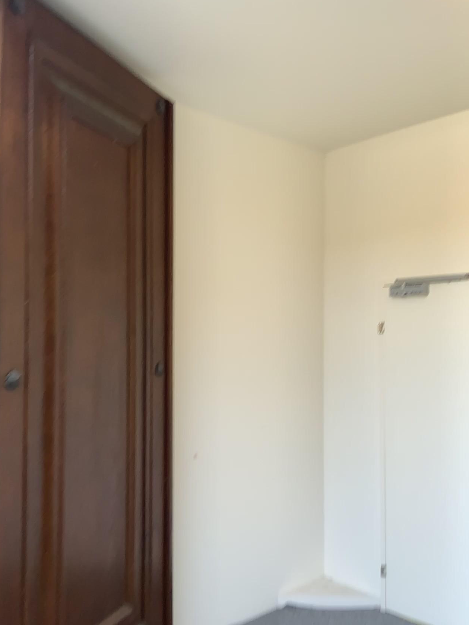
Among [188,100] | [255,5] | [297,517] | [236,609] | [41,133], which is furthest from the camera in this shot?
[297,517]

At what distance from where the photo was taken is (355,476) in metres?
3.84

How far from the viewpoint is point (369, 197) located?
3.85m

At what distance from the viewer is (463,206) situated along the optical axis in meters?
3.37

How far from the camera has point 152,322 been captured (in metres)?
2.78

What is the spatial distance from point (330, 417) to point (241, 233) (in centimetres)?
140

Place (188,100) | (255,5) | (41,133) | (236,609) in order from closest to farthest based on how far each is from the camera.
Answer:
(41,133) < (255,5) < (188,100) < (236,609)

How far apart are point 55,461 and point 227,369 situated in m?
1.50

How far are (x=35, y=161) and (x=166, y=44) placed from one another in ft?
3.04

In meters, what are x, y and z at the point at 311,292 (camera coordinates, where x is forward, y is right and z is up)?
(4.03, 0.52, 0.14)

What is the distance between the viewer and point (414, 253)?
3.59 metres

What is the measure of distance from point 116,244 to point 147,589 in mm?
1577

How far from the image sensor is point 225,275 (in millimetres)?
3483

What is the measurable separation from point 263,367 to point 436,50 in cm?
196

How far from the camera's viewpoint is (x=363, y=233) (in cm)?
387

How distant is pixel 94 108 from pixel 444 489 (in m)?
2.73

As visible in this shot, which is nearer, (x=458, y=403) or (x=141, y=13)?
(x=141, y=13)

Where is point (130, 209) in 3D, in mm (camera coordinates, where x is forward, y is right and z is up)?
(2644, -465, 462)

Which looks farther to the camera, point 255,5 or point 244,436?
point 244,436

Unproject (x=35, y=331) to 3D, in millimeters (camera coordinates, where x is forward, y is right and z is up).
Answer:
(2057, -692, -65)

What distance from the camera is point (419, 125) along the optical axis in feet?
11.7

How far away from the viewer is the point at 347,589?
378 cm

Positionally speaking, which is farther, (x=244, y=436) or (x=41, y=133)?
(x=244, y=436)
